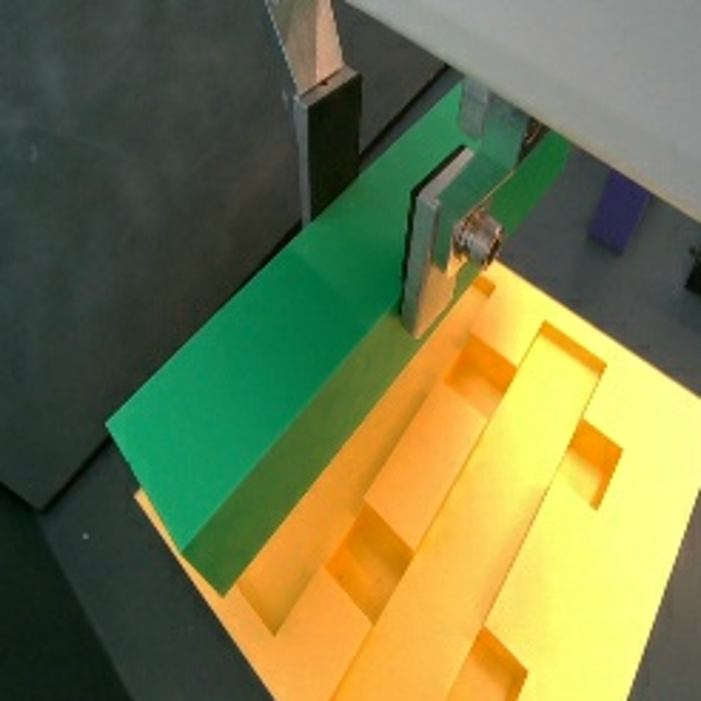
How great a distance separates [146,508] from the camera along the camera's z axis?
0.241 m

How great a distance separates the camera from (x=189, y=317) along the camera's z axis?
343mm

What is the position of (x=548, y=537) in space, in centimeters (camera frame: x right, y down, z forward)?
(9.8, 6.9, 22.1)

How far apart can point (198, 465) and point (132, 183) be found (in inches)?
10.54

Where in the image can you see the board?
(517, 522)

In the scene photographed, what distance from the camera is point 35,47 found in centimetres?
28.8

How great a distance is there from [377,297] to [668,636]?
23.8 centimetres

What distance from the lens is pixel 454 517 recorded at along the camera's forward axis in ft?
0.779

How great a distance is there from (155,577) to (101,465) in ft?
0.261

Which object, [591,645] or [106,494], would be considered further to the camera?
[106,494]

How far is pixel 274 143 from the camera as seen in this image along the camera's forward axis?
37.6cm

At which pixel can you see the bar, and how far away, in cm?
[320, 323], 12.7 cm

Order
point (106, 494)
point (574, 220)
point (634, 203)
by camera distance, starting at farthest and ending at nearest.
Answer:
1. point (574, 220)
2. point (634, 203)
3. point (106, 494)

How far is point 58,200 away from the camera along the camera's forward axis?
29.5cm

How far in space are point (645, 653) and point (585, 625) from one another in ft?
0.234

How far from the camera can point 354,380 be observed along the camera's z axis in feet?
0.434

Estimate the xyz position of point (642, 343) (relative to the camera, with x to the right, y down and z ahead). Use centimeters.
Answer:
(21.1, -0.4, 32.3)

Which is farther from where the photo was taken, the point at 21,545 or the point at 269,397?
the point at 21,545

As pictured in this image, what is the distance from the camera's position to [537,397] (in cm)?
26.3
